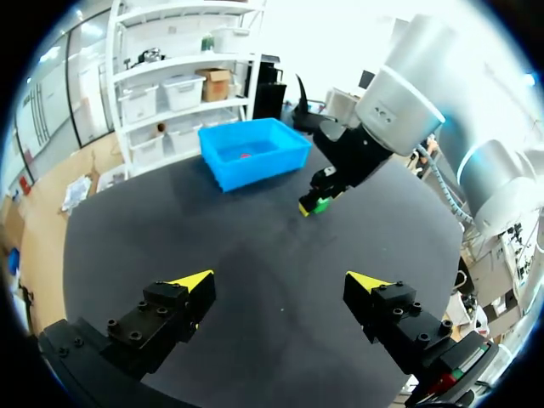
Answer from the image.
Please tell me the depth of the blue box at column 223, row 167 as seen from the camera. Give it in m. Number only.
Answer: 0.303
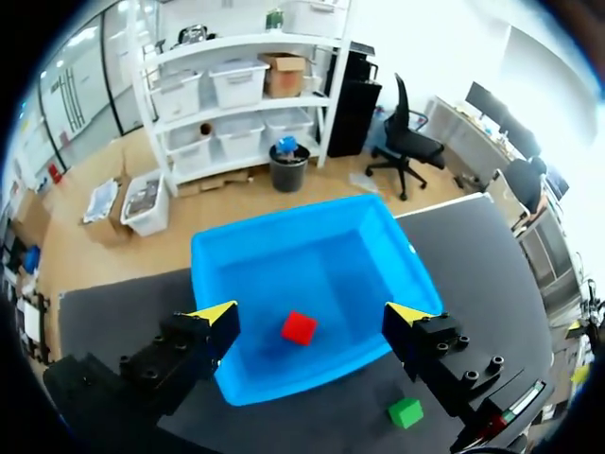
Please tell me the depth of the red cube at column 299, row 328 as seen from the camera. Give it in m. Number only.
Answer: 0.185
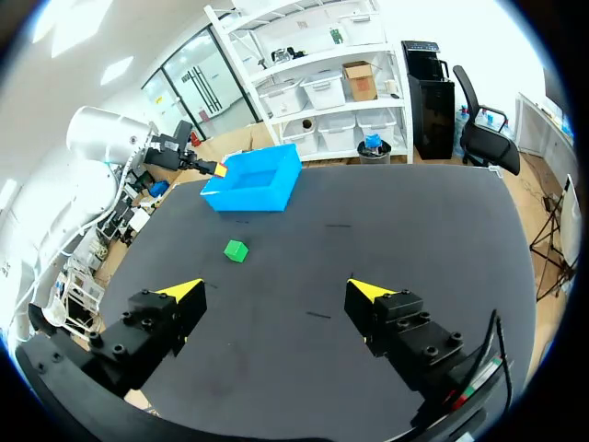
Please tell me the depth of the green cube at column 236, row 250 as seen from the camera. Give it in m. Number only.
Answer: 0.354
